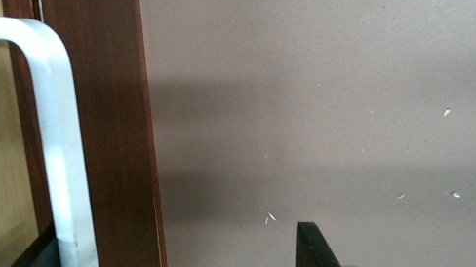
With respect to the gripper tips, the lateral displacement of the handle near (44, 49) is 4 centimeters left.
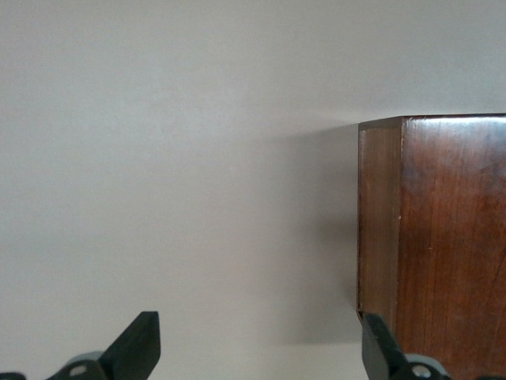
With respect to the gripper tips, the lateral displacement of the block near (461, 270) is 22 centimeters right.
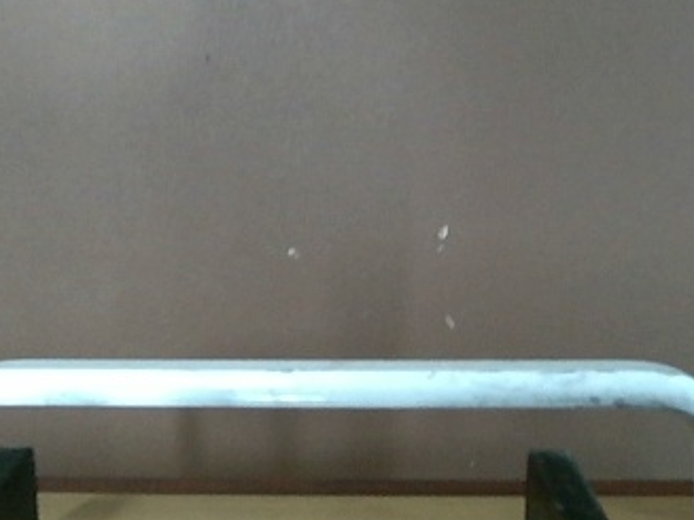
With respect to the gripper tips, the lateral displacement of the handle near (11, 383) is 6 centimeters left.
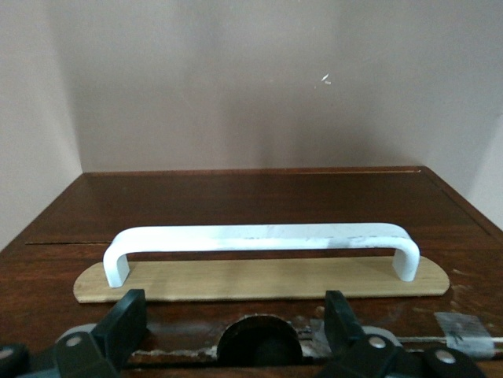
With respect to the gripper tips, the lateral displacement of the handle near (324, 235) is 5 centimeters right.
